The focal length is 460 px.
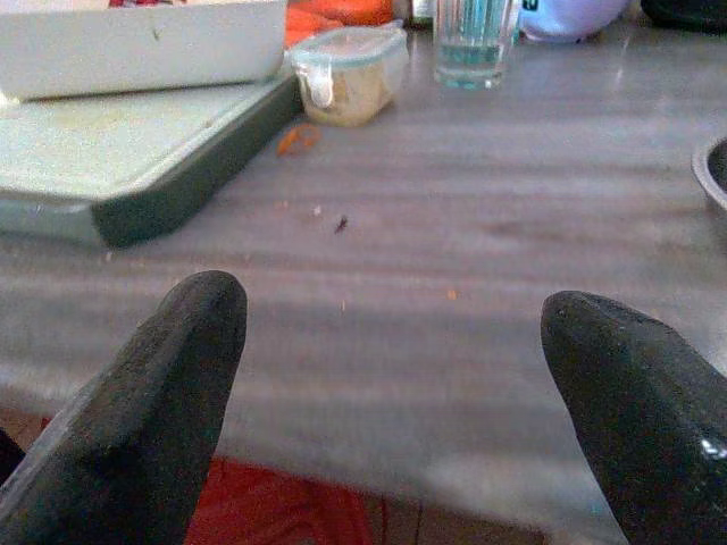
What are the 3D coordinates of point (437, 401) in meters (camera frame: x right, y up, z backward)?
(0.019, -0.035, -0.125)

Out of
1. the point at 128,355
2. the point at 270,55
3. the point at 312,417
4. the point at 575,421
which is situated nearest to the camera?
the point at 128,355

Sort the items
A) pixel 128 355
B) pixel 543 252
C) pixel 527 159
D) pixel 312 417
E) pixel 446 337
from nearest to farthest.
pixel 128 355 < pixel 312 417 < pixel 446 337 < pixel 543 252 < pixel 527 159

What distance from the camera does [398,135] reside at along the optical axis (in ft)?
0.91

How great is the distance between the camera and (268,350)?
0.462ft

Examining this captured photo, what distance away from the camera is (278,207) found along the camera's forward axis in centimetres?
21.1

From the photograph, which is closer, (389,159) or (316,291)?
(316,291)

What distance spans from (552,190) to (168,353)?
19.2 cm

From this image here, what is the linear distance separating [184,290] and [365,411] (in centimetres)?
6.0

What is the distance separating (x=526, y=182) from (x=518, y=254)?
0.06 metres

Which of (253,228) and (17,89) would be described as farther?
(17,89)

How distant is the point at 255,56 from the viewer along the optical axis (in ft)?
0.94

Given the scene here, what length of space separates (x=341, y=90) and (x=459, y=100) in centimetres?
9.9

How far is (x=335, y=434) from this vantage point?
0.388 feet

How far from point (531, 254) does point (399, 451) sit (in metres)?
0.10

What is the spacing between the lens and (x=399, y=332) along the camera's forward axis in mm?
145

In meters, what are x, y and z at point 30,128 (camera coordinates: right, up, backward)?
(-0.184, 0.078, -0.248)

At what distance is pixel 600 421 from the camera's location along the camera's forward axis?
0.259ft

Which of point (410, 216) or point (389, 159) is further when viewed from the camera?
point (389, 159)

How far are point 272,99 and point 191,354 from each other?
24.2 centimetres

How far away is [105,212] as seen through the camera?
17.4 cm

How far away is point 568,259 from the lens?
17.1 cm

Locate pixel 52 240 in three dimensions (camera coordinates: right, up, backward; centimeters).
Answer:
(-13.2, 1.3, -19.0)
